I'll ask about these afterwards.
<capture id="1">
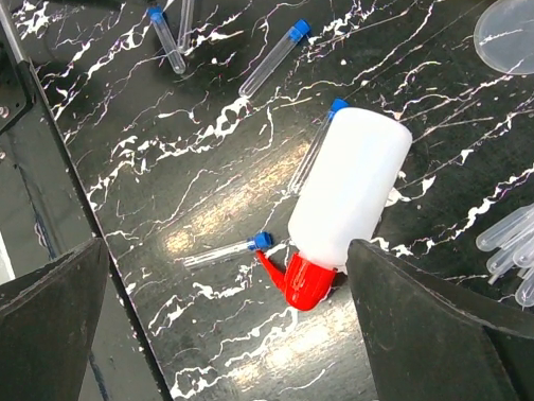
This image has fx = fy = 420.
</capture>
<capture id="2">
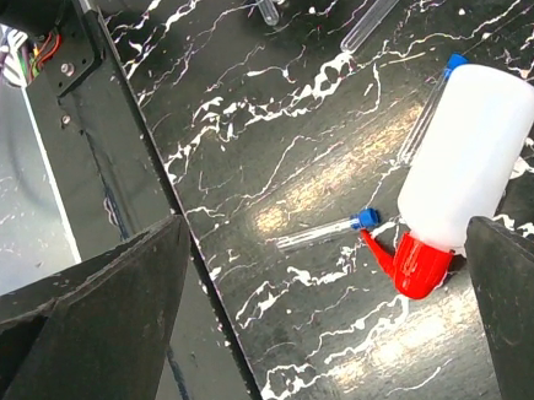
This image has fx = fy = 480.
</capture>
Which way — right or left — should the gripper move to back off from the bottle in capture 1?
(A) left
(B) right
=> A
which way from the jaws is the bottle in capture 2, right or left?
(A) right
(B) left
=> A
